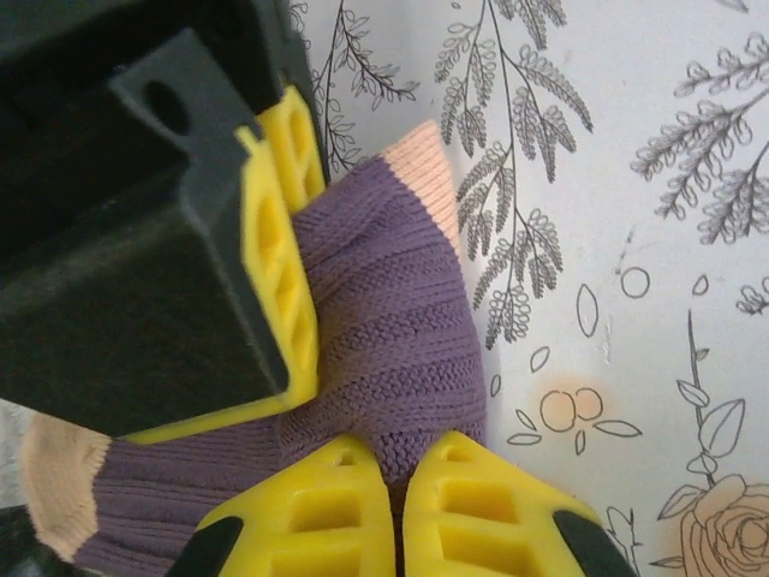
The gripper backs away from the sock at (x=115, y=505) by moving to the right.
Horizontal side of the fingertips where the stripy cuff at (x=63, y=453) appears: left
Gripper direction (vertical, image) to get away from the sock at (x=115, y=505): up.
